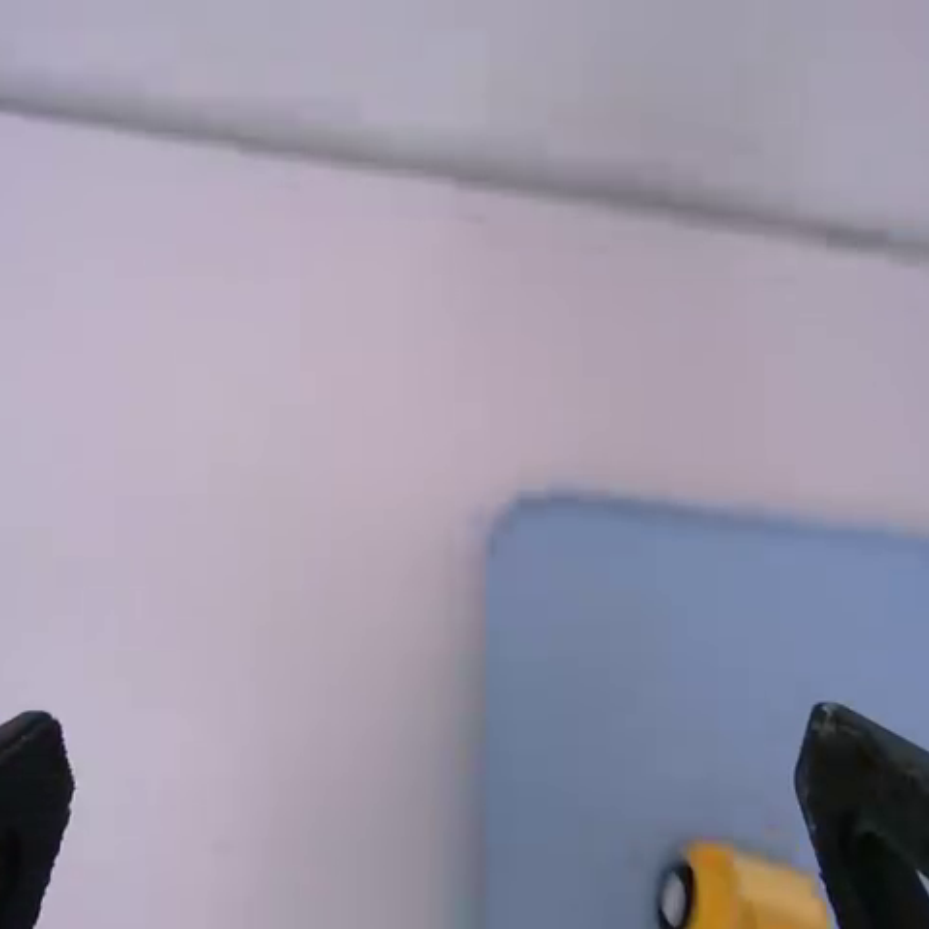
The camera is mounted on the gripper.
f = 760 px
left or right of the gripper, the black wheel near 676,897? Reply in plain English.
Measured against the claw, the black wheel near 676,897 lies right.
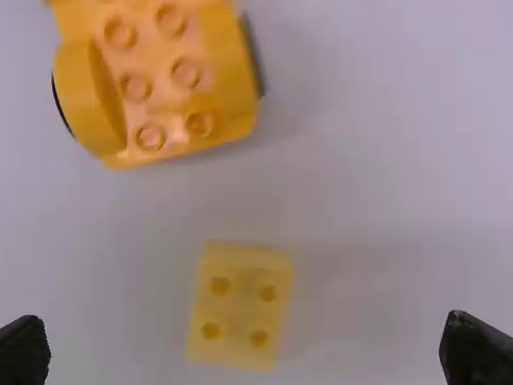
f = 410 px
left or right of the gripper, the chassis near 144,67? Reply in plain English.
Measured against the claw, the chassis near 144,67 lies left.
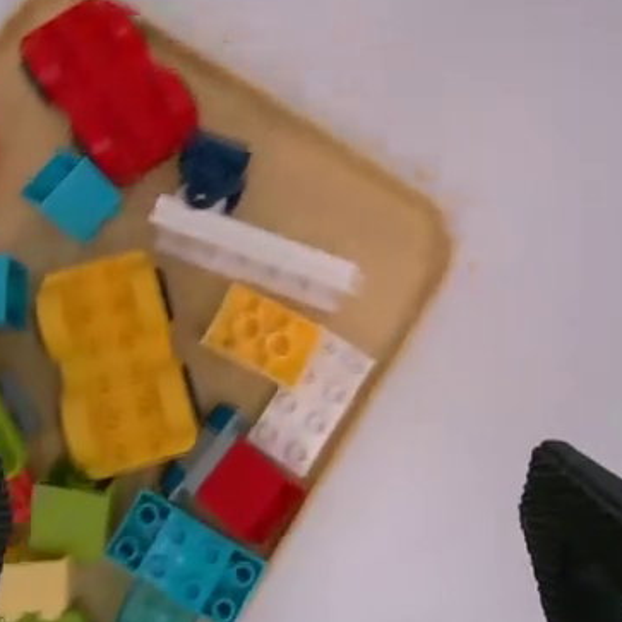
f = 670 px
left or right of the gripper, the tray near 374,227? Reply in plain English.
Measured against the claw, the tray near 374,227 lies right.
